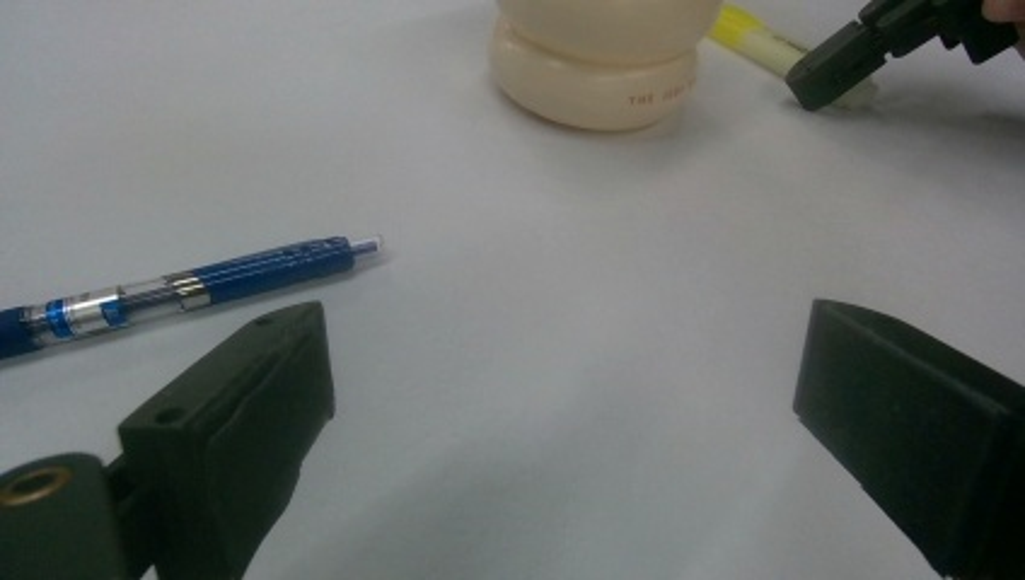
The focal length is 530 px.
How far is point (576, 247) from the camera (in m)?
0.19
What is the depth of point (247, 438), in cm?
6.6
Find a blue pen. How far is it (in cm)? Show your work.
Location: (182, 291)
Edges: (183, 272), (193, 309)
Size in the image = sqrt((193 - 183)^2 + (309 - 272)^2) = 38 px
True size ≈ 1.1 cm
Distance from the camera = focal length * true size / size in the image = 530 * 1.1 / 38 = 15.3 cm
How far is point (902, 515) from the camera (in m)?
0.07
